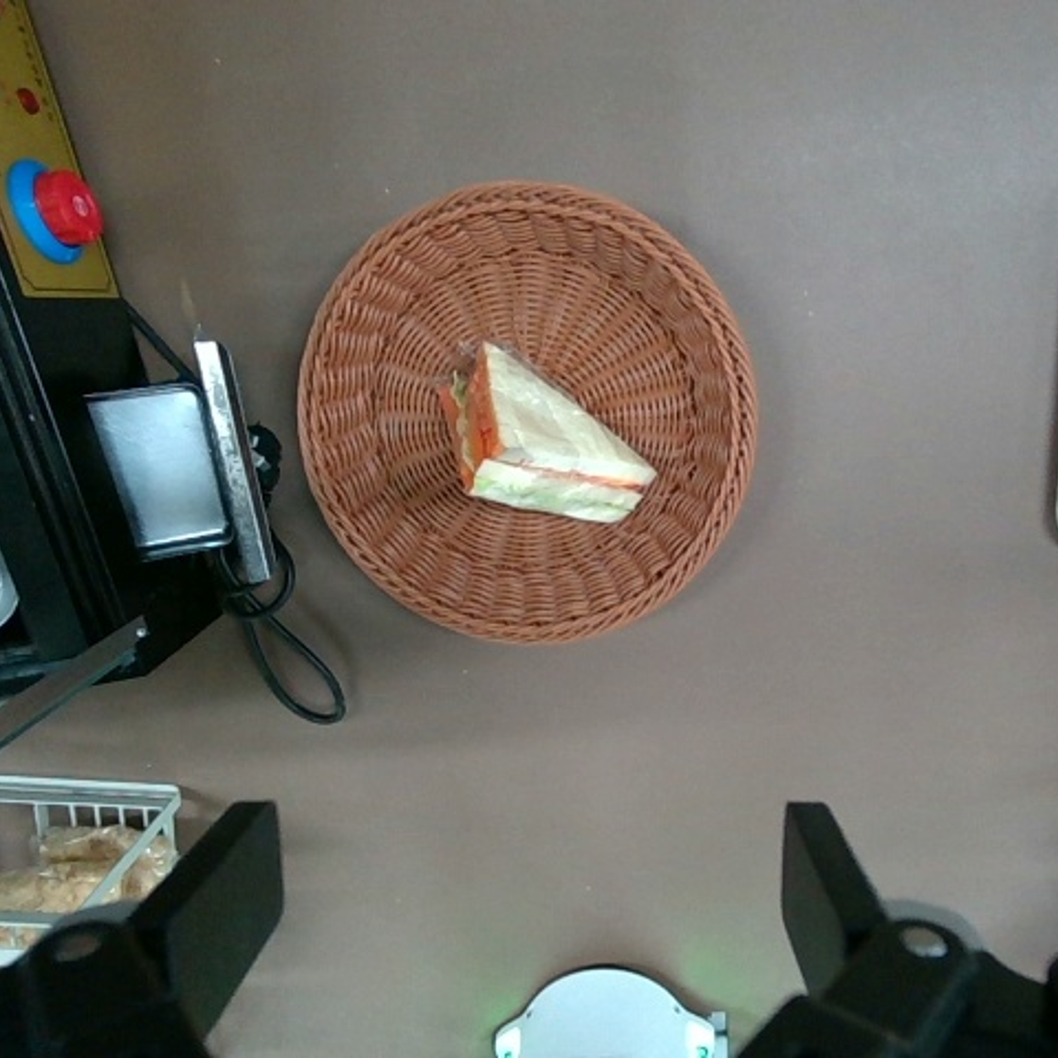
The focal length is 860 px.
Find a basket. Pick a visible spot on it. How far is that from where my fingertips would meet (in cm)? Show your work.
Where the fingertips would meet: at (539, 814), depth ≈ 16.3 cm
Basket: at (402, 532), depth ≈ 59.3 cm
Forward = object depth - fingertip depth = 59.3 - 16.3 = 43.0 cm
Right of the fingertips ≈ -12.7 cm
Down from the fingertips ≈ -5.8 cm
Total distance = √(forward² + right² + down²) = √(43.0² + (-12.7)² + (-5.8)²) = 45.2 cm
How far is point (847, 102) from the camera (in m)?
0.540
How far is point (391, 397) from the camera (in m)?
0.580
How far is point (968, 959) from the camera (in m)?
0.100
